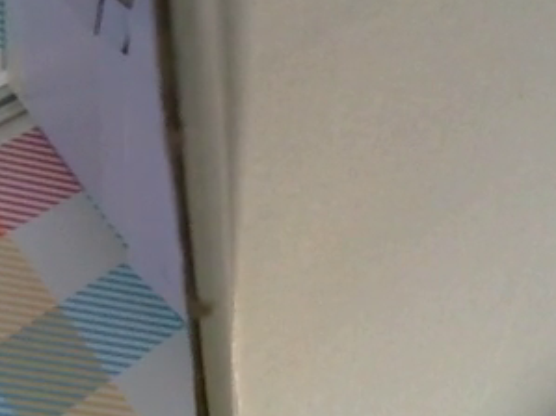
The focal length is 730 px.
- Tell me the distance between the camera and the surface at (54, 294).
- 68.5 centimeters.
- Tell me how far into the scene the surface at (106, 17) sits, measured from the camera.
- 43.0 centimeters.
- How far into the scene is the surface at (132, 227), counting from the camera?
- 57.1 centimeters.
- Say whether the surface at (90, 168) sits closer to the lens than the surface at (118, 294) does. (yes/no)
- Yes.
